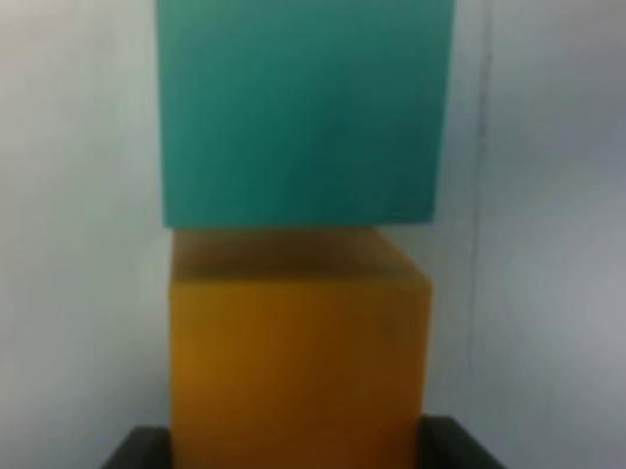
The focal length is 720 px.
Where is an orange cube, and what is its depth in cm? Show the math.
Location: (300, 327)
Edge pixels: (173, 372), (424, 368)
Size in pixels = √((424 − 173)² + (372 − 368)²) = 251 px
Physical size ≈ 3.8 cm
Depth = focal length × physical size / size in pixels = 720 × 3.8 / 251 = 10.9 cm
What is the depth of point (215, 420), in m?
0.11
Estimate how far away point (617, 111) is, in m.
0.14
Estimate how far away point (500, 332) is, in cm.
15.3
